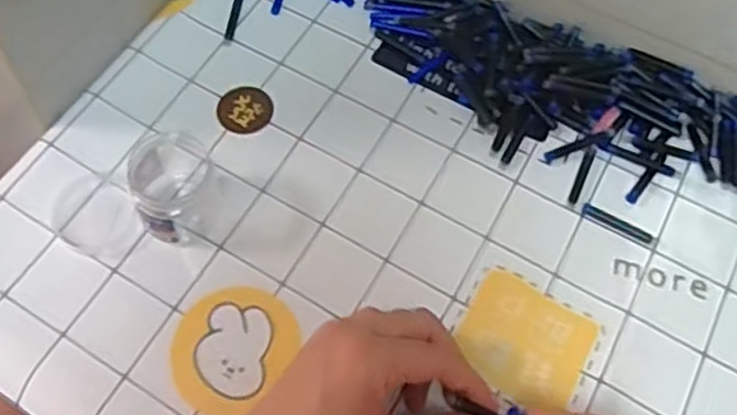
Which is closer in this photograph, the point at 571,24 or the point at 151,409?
the point at 151,409

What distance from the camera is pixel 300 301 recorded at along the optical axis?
0.51 meters

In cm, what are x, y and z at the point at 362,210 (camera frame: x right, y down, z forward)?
(-0.5, 0.0, 53.9)

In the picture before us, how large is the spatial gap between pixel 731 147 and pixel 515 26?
173 mm

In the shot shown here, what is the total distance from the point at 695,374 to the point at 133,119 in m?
0.40

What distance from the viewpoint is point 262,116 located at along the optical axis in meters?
0.57

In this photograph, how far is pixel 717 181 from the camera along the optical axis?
0.57m

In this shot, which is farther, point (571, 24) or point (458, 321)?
point (571, 24)

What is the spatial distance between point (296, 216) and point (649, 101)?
268mm

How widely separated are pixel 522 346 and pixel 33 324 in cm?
29.8

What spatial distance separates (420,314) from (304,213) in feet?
0.39

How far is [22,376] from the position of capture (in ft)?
1.55

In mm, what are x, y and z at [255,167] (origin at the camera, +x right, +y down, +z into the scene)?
(-79, -29, 547)

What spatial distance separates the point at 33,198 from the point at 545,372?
1.127 ft

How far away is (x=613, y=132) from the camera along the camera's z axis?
0.57 metres

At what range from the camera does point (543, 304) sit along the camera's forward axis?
20.38 inches

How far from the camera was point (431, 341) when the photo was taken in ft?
1.48

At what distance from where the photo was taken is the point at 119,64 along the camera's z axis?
582 mm

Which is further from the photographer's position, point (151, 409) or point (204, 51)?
point (204, 51)

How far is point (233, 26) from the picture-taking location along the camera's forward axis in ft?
1.98

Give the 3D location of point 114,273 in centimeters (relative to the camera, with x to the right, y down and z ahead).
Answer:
(-16.2, 4.1, 50.3)
